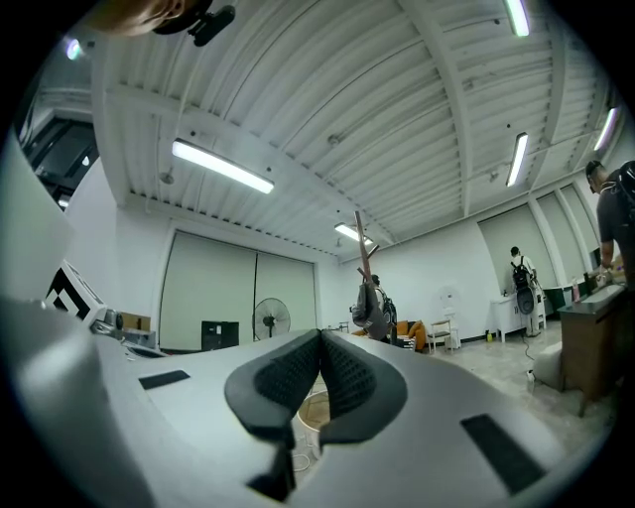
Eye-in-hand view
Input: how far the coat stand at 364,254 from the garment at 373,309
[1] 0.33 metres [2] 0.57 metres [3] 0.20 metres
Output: 1
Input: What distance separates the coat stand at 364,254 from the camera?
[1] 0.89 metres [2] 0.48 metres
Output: 1
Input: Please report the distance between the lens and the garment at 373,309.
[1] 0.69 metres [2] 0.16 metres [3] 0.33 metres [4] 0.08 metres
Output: 1
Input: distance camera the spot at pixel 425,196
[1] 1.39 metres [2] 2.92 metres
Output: 2
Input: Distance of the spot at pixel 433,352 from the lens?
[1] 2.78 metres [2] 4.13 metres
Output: 1
